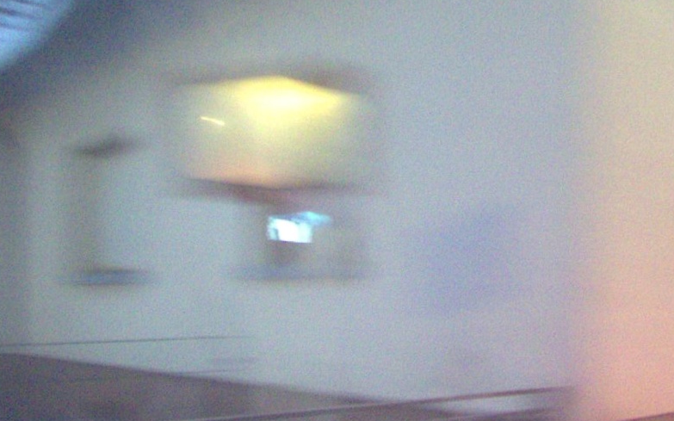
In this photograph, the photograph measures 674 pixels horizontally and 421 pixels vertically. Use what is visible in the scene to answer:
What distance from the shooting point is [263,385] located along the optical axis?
6541mm

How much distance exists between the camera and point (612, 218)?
439 cm

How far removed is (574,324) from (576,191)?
0.66 metres

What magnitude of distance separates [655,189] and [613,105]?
1.88 ft

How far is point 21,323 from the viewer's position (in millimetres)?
10748

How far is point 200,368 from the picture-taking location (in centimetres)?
721

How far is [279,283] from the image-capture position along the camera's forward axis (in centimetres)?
643

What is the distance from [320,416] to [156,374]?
2554 mm

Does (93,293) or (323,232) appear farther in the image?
(93,293)

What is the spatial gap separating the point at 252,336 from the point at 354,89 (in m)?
3.55

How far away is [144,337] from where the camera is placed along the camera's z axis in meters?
8.13

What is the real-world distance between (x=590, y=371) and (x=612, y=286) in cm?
44

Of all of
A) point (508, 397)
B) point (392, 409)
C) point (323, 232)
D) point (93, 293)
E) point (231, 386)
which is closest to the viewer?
point (508, 397)

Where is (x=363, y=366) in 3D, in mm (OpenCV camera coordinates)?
(178, 1001, 5620)

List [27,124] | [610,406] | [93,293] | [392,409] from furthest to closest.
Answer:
1. [93,293]
2. [392,409]
3. [610,406]
4. [27,124]

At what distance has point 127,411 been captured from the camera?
27.4 feet

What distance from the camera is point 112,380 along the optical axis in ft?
28.6

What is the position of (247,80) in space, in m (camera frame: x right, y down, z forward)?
(-0.37, -0.51, 3.63)

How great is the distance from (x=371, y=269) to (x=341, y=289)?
34 cm

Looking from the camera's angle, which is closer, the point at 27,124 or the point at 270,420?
the point at 27,124

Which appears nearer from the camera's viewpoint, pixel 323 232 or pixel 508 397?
pixel 508 397

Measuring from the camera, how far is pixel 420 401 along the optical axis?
17.1ft

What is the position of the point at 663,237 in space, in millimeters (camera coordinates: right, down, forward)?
(1808, 144, 4695)
